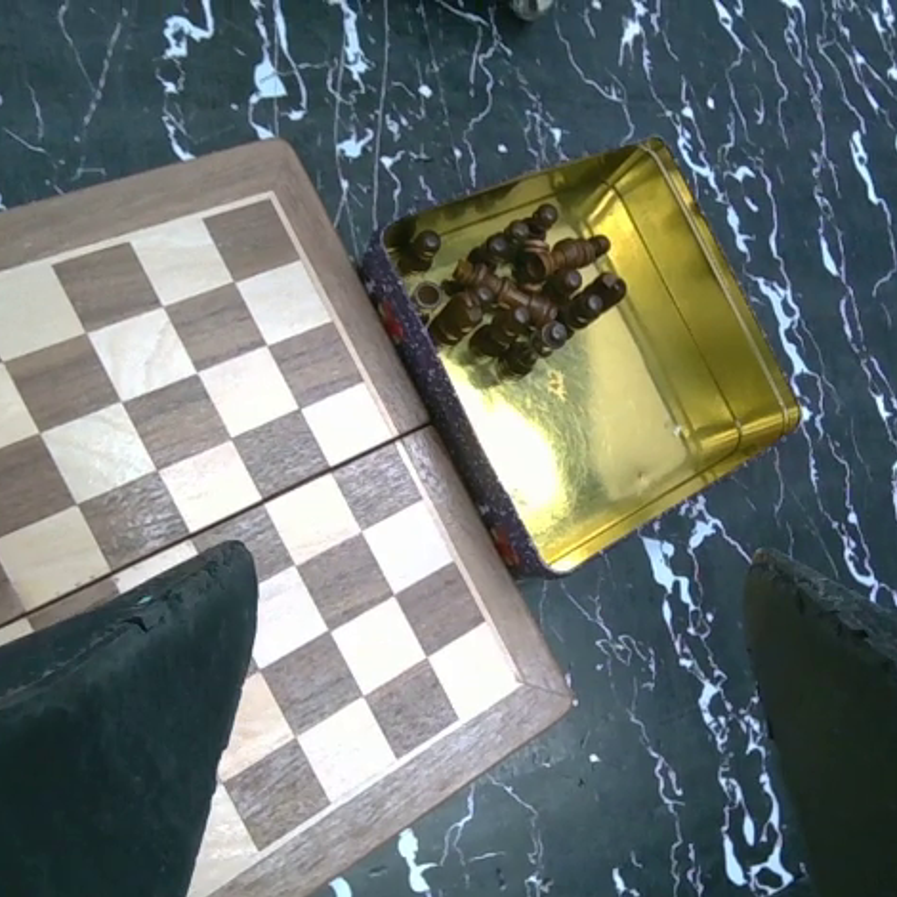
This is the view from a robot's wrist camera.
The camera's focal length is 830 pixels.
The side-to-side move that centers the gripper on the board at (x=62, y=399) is 16.7 centimetres to the left.
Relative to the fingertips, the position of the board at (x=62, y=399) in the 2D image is higher.
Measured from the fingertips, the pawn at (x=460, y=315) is 23.8 centimetres away.
